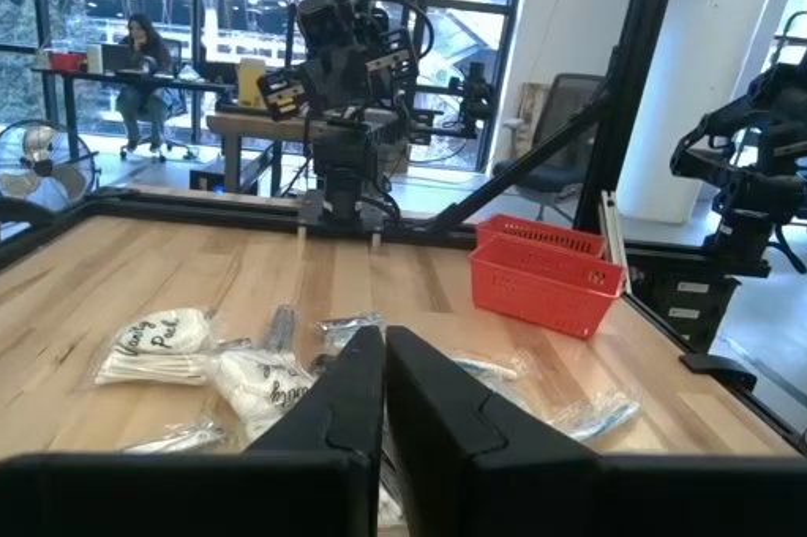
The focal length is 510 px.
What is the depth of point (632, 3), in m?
0.65
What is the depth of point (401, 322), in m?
0.52
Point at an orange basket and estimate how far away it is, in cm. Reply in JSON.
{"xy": [545, 285], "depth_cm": 51.8}
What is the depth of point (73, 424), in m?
0.34
